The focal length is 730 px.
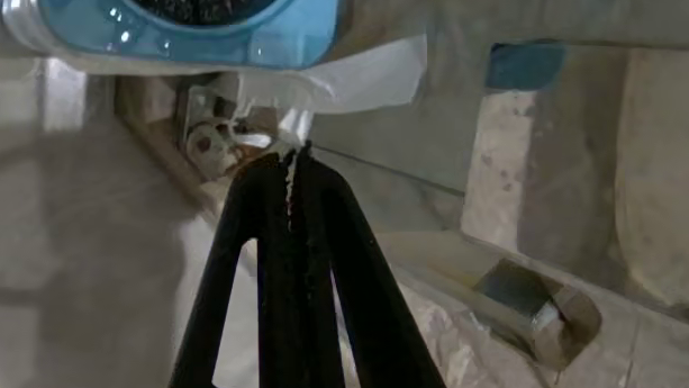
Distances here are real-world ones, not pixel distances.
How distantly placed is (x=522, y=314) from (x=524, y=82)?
63 mm

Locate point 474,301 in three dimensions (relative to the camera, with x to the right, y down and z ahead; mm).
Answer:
(37, 32, 224)

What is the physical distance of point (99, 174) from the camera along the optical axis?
400 mm

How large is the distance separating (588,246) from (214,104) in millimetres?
227

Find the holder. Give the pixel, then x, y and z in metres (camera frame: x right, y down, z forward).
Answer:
(75, 12), at (-0.081, -0.055, 0.210)

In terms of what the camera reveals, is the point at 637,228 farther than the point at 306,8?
No

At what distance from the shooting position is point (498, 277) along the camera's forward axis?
219 mm

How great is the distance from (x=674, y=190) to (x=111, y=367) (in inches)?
13.83

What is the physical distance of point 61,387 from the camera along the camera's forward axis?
413mm

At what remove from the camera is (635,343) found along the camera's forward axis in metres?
0.656

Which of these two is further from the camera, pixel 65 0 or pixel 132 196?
pixel 132 196

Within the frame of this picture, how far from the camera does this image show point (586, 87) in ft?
0.631

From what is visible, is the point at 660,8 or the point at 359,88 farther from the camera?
the point at 660,8

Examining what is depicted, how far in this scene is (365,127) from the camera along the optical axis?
10.50 inches

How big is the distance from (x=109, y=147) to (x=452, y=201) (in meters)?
0.241

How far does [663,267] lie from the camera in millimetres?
177

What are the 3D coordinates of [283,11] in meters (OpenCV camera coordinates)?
(-0.021, -0.061, 0.245)

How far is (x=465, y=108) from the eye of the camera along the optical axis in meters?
0.225
